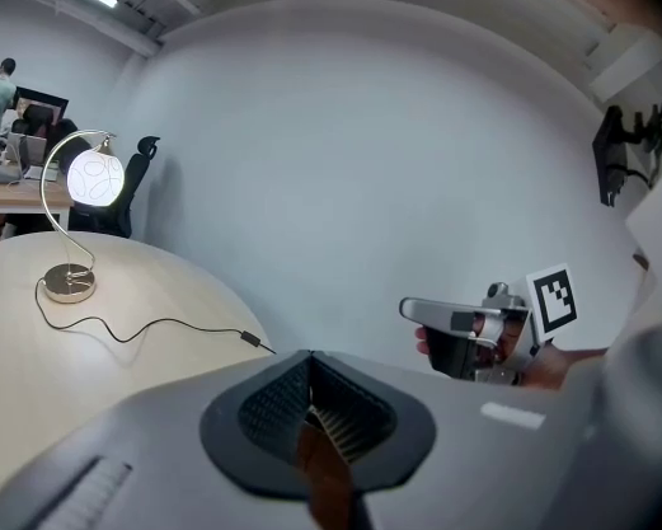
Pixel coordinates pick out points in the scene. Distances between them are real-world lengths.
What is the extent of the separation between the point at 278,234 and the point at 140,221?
1.462 metres

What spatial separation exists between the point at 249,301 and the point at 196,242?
56.1 cm

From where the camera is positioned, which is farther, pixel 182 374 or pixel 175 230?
pixel 175 230

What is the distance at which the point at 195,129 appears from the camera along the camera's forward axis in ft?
3.288

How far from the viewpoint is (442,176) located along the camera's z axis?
2.535 ft

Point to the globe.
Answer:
(95,177)

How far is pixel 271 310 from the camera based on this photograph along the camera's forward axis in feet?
3.314

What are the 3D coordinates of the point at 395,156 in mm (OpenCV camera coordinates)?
(309, -495, 807)

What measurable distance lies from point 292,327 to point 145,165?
147.1cm

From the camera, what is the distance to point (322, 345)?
0.965 meters

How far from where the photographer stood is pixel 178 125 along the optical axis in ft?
3.372

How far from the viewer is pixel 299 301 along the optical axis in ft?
3.176

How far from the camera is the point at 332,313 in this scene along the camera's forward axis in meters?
0.937

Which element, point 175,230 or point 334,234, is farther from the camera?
point 175,230

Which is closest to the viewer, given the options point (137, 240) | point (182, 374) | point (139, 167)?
point (182, 374)

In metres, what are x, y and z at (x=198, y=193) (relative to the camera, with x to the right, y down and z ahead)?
(-0.863, -0.475, 1.040)

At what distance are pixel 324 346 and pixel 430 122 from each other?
1.230 metres

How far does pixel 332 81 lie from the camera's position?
2.656 feet
